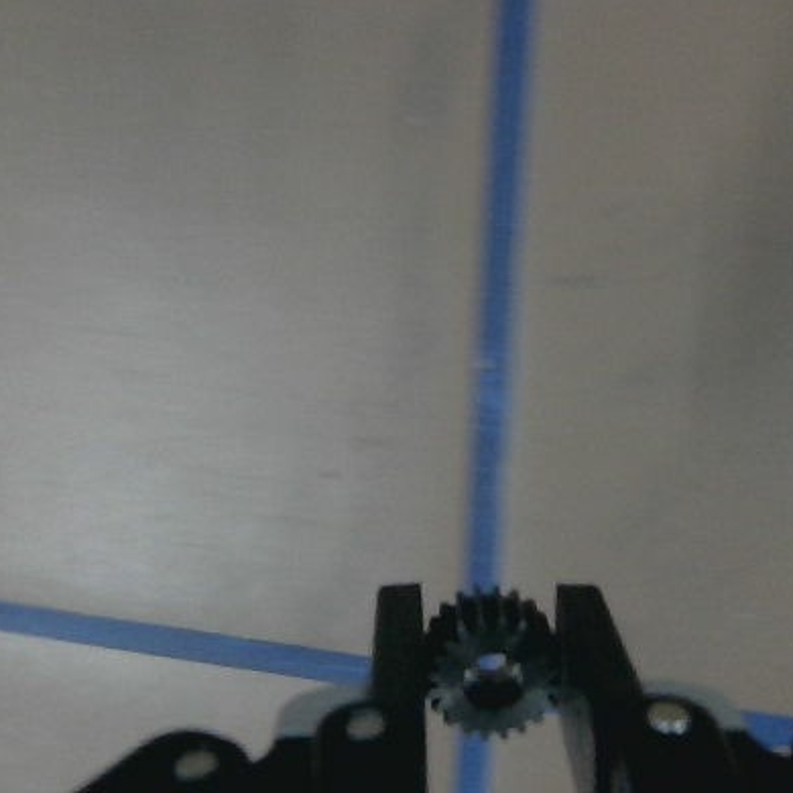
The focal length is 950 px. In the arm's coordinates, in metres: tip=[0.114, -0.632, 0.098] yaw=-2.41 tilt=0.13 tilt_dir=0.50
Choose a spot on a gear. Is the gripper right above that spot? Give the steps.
Gear: at (489, 639)
Where the gripper would land: (489, 648)
Offset right in the image: about 0.000 m
Offset up in the image: about 0.005 m
Image right, in the arm's axes = (cos(yaw), sin(yaw)) = (cos(-2.41), sin(-2.41)) = (-0.744, -0.668)
Image up, in the arm's axes = (-sin(yaw), cos(yaw)) = (0.668, -0.744)
Move = offset right * image right + offset up * image up = 0.000 * (-0.744, -0.668) + 0.005 * (0.668, -0.744) = (0.003, -0.004) m
Target = tip + move = (0.114, -0.632) + (0.003, -0.004) = (0.117, -0.636) m
Length of the move = sqrt(0.003^2 + (-0.004)^2) = 0.005 m
Lined up (within 0.02 m)? 0.005 < 0.02, so yes
